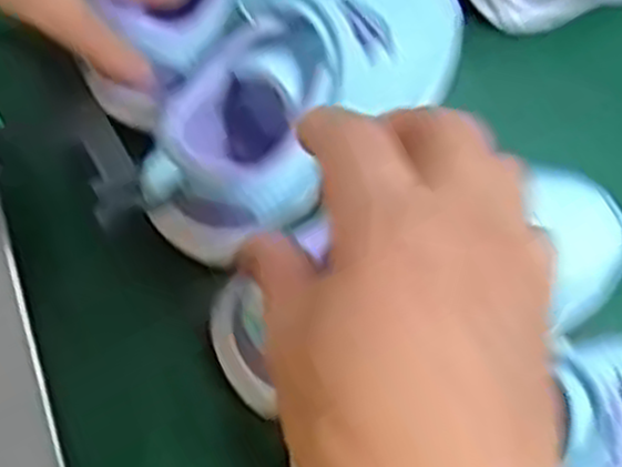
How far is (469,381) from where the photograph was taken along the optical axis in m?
0.186

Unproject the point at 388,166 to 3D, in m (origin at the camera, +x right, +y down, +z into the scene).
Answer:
(0.019, -0.017, 0.227)

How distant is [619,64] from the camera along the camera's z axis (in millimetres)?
505

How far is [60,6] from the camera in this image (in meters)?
0.309

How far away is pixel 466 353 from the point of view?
0.190m

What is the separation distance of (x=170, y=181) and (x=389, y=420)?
17.7 cm

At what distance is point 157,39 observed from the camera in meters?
0.366

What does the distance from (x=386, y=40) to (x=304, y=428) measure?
0.769 feet

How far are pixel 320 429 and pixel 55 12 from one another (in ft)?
0.645

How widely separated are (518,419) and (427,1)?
0.883 feet

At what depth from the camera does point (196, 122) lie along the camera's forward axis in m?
0.382

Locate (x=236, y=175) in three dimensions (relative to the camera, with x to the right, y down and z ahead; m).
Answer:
(-0.030, -0.023, 0.340)

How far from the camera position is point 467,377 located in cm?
18.6

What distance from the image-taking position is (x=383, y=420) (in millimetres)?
182

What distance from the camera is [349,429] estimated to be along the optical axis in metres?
0.186

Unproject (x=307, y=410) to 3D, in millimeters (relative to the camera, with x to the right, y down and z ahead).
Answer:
(-1, 40, 198)
